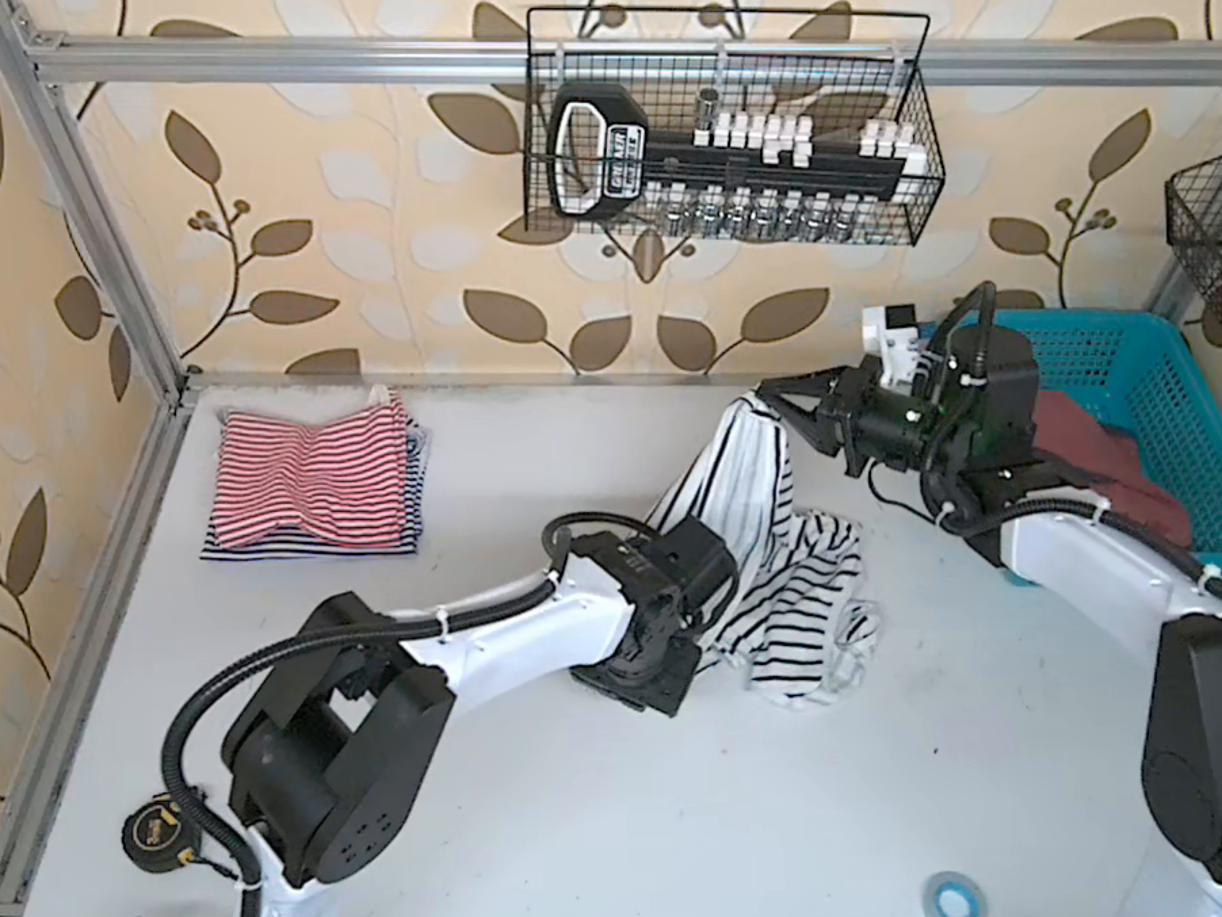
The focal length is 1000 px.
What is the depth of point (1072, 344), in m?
1.166
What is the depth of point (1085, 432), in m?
1.134
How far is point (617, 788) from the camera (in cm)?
91.4
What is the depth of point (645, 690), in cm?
83.0
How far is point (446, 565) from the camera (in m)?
1.057
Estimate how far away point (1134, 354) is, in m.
1.175
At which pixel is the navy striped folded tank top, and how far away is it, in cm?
(419, 438), 116.0 cm
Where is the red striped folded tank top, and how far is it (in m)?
(347, 482), 1.098 m
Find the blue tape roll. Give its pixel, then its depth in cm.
(953, 902), 84.5 cm
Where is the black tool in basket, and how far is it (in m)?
(602, 153), 0.850 m
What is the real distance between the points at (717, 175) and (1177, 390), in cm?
62.4
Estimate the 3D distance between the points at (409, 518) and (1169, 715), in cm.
75.1
